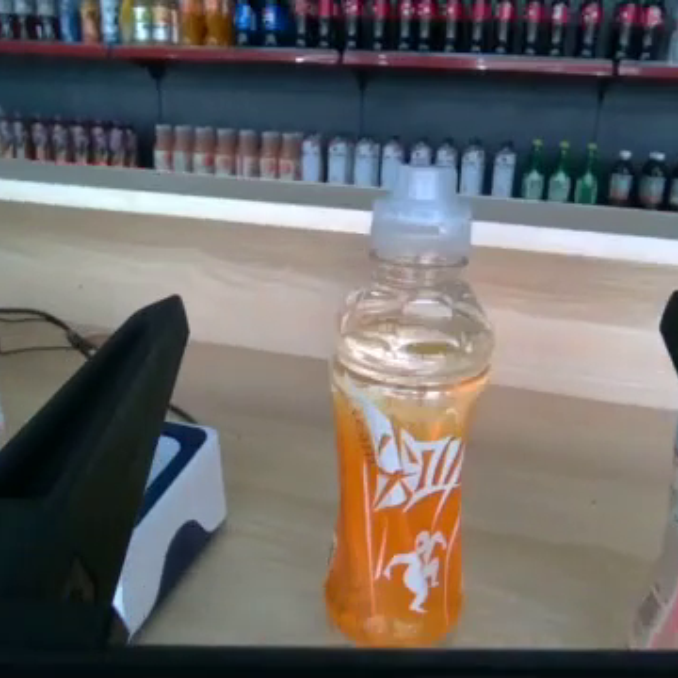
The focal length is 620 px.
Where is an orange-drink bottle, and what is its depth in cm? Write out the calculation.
Location: (417, 338)
Opposite edges: (334, 397), (469, 414)
Size in pixels = √((469 - 334)² + (414 - 397)²) = 136 px
Real size ≈ 5.2 cm
Depth = focal length × real size / size in pixels = 620 × 5.2 / 136 = 23.7 cm
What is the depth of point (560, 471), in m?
0.461
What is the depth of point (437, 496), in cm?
24.4
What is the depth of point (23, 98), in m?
2.329
